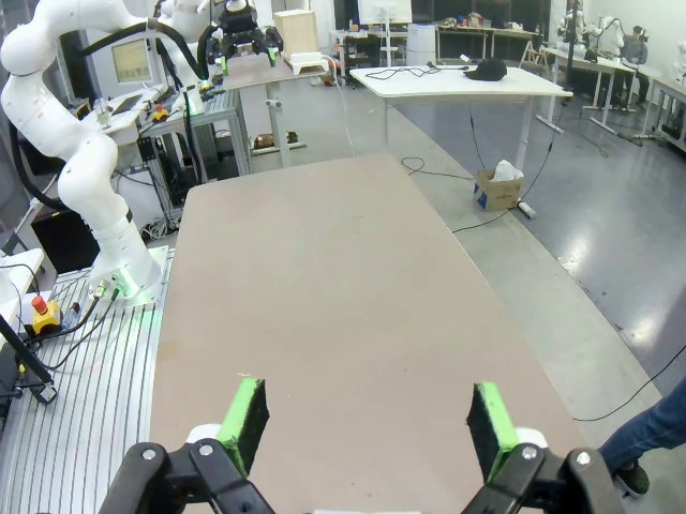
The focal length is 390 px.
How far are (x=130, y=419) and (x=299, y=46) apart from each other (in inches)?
89.65

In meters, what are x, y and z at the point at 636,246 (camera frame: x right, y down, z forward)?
(1.960, -0.167, 2.039)

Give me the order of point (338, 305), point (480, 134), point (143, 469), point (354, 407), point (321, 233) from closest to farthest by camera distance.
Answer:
point (143, 469), point (354, 407), point (338, 305), point (321, 233), point (480, 134)

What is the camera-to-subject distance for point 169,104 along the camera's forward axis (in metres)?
2.342

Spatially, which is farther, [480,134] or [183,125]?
[480,134]

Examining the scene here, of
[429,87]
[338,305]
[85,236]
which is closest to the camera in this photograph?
[338,305]

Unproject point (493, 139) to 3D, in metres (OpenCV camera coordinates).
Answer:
(1.413, -1.244, 3.279)

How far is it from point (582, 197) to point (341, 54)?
3787 mm

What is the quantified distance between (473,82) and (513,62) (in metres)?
4.705

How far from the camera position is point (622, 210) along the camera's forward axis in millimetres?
2347

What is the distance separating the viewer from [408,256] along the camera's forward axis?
747mm

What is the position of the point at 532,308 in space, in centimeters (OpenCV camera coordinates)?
(94.7, 18.7, 176.2)

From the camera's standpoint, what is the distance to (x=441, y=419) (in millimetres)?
487

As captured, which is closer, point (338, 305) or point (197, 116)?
point (338, 305)

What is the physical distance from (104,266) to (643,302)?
2.473 meters

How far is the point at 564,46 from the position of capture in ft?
10.003

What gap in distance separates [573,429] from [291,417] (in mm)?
405

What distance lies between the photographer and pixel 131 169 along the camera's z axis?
2313 mm

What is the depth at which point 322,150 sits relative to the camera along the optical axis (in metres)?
3.344

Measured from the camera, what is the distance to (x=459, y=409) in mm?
494

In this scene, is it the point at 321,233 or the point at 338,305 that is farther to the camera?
the point at 321,233

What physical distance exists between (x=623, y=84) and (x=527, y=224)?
378.8 centimetres

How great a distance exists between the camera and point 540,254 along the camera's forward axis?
2044 mm
